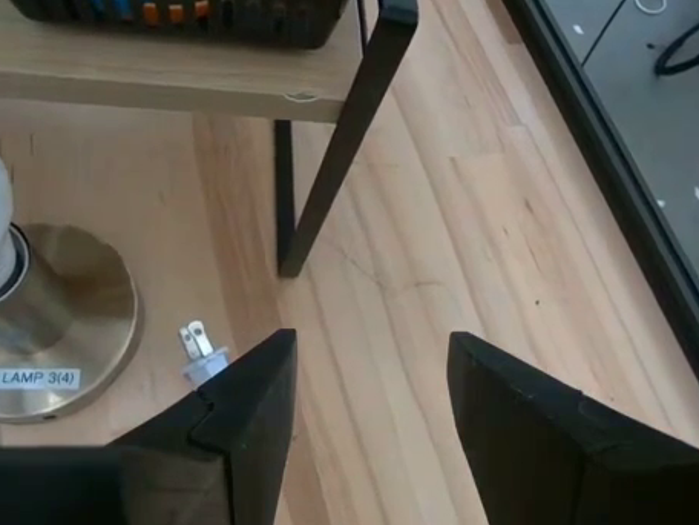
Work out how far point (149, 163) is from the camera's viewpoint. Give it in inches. 11.6 in
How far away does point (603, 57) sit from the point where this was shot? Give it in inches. 70.1 in
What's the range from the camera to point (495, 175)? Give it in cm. 34.8 cm
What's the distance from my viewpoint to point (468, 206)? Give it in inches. 13.1 in
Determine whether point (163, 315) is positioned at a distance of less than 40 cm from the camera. Yes
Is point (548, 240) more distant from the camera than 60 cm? No
